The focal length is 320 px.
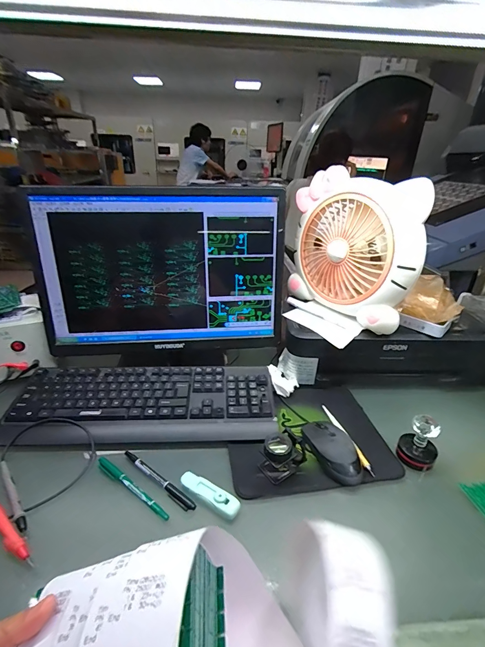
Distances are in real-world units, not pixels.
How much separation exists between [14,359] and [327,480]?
1.949 feet

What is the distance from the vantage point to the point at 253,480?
1.513 ft

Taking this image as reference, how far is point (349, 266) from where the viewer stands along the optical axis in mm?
600

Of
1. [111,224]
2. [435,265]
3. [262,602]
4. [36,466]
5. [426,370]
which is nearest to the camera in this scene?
[262,602]

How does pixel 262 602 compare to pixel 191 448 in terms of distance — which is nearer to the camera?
pixel 262 602

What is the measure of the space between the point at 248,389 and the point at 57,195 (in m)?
0.458

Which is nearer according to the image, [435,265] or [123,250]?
[123,250]

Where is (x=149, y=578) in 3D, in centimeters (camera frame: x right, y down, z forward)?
(-6.1, 16.8, 21.5)

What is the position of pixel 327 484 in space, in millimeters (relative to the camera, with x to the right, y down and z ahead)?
(119, 225, 457)

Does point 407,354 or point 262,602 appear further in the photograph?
point 407,354

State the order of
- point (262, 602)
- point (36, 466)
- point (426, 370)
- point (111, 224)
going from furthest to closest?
point (426, 370)
point (111, 224)
point (36, 466)
point (262, 602)

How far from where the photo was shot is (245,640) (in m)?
0.276

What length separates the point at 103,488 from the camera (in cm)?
44.3

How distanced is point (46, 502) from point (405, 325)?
2.079ft

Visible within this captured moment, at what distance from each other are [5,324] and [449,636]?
2.477ft

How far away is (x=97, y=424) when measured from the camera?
0.520m

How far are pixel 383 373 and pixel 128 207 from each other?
566 millimetres

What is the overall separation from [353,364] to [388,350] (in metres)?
0.068

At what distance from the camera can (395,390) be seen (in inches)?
25.55

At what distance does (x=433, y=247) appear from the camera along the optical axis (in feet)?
5.111

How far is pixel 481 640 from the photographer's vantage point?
0.316 m

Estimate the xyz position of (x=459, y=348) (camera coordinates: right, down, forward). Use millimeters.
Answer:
(403, 47, 603)

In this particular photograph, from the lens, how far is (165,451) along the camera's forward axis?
496mm
